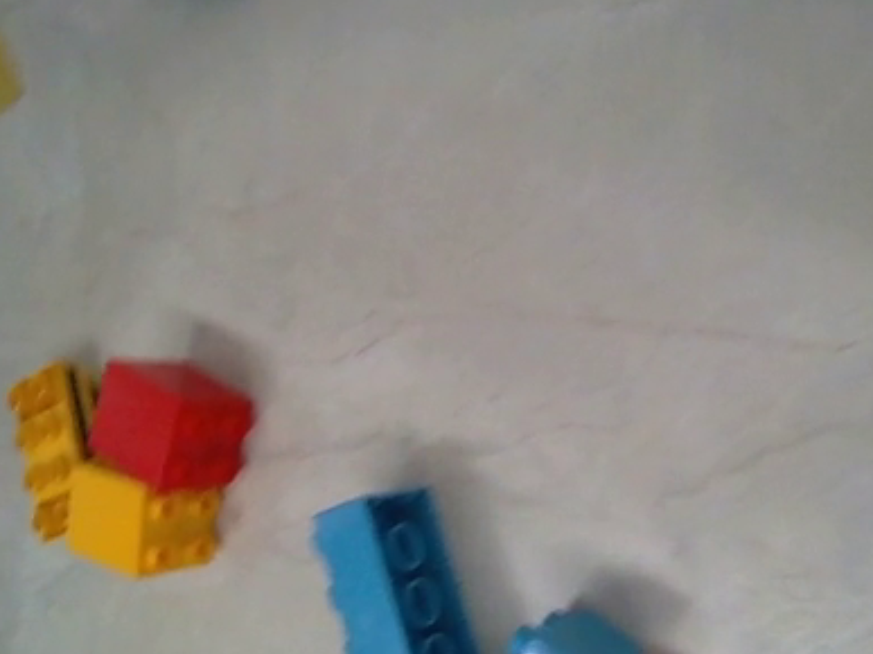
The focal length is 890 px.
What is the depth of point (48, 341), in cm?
36.0
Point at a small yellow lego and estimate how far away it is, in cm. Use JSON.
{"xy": [143, 531], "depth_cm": 28.5}
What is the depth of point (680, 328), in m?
0.220
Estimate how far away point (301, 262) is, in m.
0.285
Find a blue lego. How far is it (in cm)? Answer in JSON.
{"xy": [578, 652], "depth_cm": 21.3}
